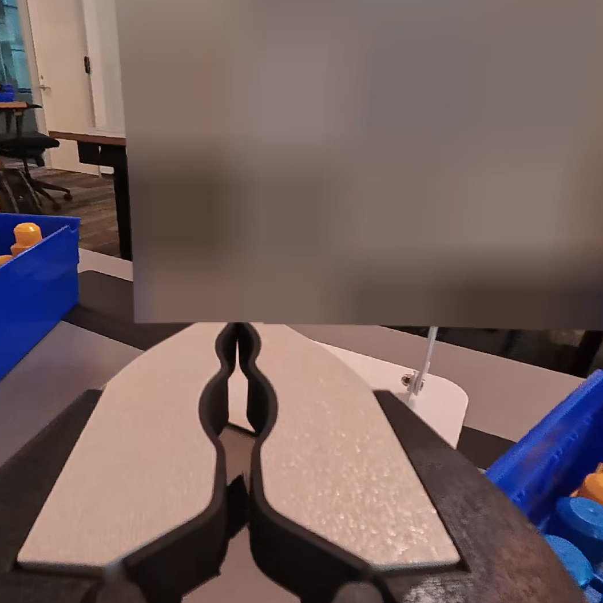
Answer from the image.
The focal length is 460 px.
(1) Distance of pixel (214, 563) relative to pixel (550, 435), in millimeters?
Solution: Around 213mm.
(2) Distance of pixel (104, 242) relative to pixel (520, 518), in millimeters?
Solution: Around 3323mm.
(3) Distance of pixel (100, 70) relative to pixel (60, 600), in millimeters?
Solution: Around 5697mm.
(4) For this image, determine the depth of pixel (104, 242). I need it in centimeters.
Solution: Estimated at 305.5cm.
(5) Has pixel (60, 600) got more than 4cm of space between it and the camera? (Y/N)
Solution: Y
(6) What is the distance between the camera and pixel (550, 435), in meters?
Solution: I'd estimate 0.236m.
